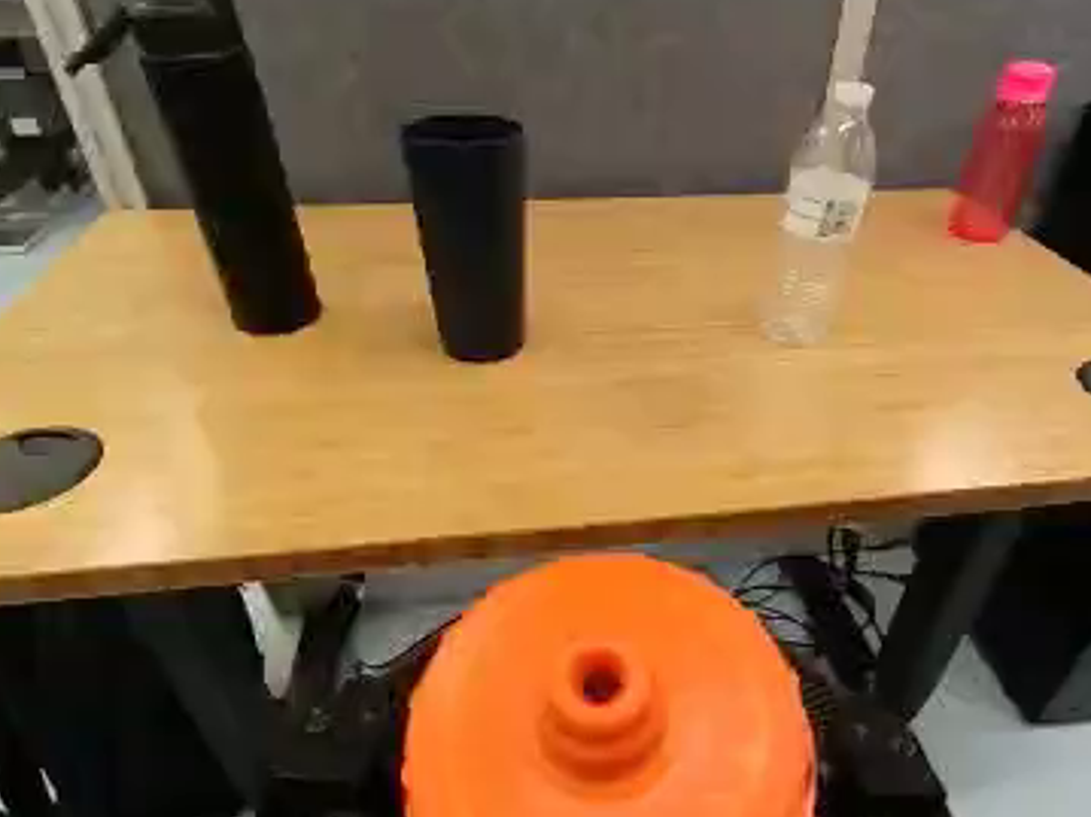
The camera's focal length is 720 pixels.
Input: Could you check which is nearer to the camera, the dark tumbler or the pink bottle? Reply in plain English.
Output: The closer one is the dark tumbler.
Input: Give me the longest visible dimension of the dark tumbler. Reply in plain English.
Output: Roughly 18.4 centimetres.
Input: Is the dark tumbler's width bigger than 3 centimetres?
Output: Yes.
